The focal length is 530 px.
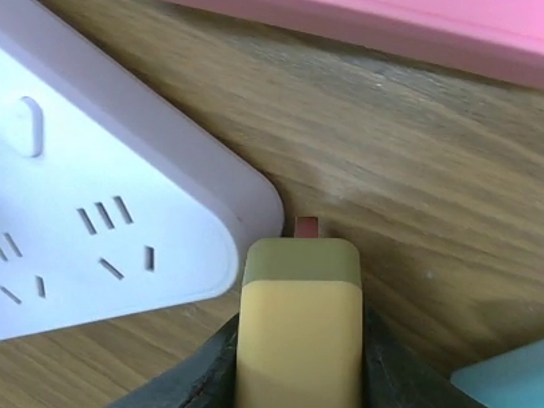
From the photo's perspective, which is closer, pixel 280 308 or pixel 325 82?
pixel 280 308

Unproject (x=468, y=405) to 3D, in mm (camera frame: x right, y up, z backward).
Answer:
(30, -31, -76)

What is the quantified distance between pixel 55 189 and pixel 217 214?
4.4 cm

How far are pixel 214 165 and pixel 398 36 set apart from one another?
55 mm

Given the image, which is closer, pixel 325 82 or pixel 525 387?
pixel 525 387

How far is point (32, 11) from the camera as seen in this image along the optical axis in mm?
144

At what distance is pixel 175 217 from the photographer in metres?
0.130

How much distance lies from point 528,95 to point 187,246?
0.089 meters

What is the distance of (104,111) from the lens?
131 millimetres

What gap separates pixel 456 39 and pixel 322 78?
0.050m

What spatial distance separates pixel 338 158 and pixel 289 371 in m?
0.063

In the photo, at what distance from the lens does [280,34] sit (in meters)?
0.146

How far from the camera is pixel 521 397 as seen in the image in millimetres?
109

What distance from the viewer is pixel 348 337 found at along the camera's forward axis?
0.350ft

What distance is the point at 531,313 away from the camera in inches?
5.05

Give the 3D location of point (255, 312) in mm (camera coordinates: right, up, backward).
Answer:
(-3, -23, -111)

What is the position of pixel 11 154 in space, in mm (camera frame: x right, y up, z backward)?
(-65, 12, -140)

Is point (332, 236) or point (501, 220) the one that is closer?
point (501, 220)

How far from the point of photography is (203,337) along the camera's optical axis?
0.175 metres

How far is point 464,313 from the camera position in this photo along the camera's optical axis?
13.6cm

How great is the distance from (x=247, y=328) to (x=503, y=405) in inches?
2.38
